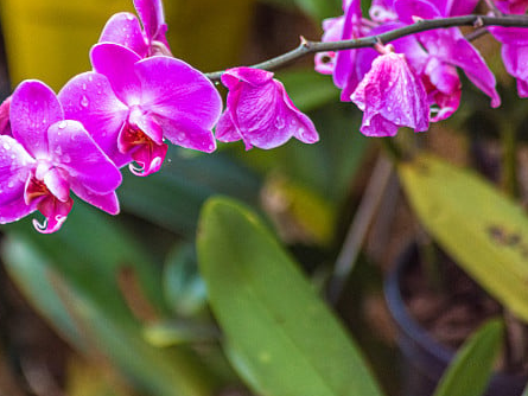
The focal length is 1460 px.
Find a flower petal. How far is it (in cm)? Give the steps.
Position in the image: (180, 101)
Edge pixels: (150, 58), (214, 148)
Size in pixels = sqrt((214 - 150)**2 + (148 - 58)**2) = 110 px
Actual size ~ 4.1 cm
Depth = focal length * actual size / size in pixels = 1460 * 4.1 / 110 = 54.4 cm
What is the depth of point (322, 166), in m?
1.100
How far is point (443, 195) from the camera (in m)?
0.839
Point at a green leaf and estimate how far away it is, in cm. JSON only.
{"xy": [280, 321], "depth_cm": 74.8}
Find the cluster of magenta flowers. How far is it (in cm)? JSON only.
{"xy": [107, 123], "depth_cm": 55.0}
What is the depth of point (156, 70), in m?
0.541
